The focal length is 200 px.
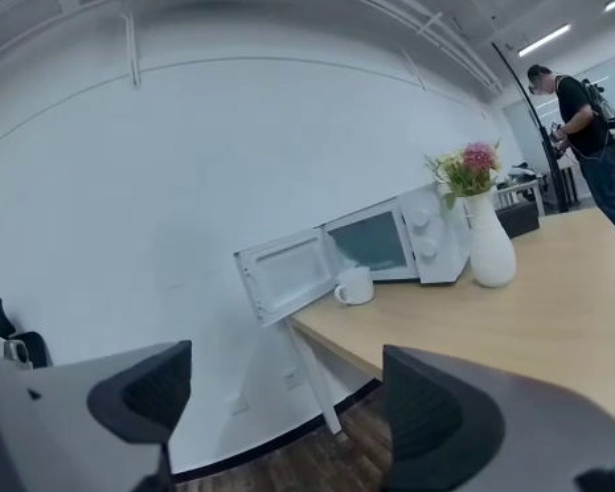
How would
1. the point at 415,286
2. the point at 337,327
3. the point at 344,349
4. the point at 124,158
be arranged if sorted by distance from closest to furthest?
the point at 344,349
the point at 337,327
the point at 415,286
the point at 124,158

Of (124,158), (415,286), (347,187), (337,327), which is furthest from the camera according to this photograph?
(347,187)

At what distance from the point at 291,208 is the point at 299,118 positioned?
56.6 cm

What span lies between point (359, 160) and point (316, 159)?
312 mm

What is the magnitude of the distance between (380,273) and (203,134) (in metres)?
0.980

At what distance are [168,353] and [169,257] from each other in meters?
0.822

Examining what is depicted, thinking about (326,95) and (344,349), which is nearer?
(344,349)

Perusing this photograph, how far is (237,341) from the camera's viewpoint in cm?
78.2

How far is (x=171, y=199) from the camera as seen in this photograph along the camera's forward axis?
0.727 m

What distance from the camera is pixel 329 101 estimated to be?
46.28 inches

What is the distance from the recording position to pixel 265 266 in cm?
62.2

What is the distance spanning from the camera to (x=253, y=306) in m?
0.588

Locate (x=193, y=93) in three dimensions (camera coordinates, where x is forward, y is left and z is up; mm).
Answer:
(800, 575, 813)

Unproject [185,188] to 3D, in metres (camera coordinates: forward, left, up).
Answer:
(0.757, 0.523, 0.255)

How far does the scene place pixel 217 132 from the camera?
84.0 cm

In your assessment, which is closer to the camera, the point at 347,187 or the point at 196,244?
the point at 196,244

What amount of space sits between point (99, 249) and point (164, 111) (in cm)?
72.1

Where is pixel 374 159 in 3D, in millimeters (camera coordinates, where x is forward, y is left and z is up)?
(1272, -460, 579)

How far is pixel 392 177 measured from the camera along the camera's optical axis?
1.321m

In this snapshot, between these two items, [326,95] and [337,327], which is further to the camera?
[326,95]

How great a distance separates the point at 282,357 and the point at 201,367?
36.6cm

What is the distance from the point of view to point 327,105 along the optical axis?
1.160 metres

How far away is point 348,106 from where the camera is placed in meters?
1.244
